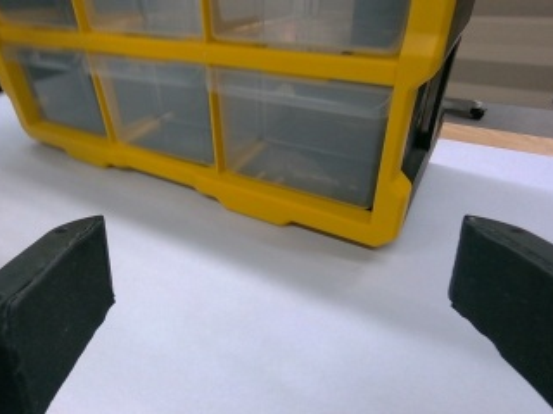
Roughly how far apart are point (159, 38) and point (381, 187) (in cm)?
17.7

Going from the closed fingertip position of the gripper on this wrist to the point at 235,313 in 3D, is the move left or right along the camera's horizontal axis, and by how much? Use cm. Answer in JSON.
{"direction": "left", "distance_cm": 2.3}

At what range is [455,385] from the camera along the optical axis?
6.94 inches

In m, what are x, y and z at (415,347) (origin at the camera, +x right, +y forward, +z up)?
(0.069, 0.192, -0.070)

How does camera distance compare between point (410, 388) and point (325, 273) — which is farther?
point (325, 273)

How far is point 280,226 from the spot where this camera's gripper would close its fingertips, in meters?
0.160

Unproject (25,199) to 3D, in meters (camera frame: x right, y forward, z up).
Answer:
(-0.216, 0.304, 0.007)

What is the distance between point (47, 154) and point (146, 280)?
0.235 m

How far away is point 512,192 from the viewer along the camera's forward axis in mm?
307

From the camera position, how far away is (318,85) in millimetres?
208

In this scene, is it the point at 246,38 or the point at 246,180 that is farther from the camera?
the point at 246,180

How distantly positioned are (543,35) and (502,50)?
0.096 m

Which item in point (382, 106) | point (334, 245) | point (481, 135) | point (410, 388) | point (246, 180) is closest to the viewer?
point (410, 388)

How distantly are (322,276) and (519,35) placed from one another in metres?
1.227

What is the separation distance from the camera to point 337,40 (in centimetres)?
19.9

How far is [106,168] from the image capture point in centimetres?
34.6

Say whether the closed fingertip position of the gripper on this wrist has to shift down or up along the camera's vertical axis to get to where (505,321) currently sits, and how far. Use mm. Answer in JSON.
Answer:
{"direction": "down", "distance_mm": 18}

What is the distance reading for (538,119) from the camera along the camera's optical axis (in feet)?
4.092

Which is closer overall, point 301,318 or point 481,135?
point 301,318

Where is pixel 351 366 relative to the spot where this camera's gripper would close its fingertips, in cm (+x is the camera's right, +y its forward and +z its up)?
(3.6, 7.1, -7.0)

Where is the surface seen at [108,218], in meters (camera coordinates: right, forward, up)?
(-0.131, 0.282, -0.009)

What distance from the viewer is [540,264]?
74 mm

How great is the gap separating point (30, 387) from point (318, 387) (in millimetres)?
140

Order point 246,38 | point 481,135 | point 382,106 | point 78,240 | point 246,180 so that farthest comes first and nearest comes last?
point 481,135
point 246,180
point 246,38
point 382,106
point 78,240

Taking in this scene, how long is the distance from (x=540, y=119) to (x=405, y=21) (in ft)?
4.338

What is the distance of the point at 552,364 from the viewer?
0.241 ft

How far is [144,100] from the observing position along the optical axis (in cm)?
29.3
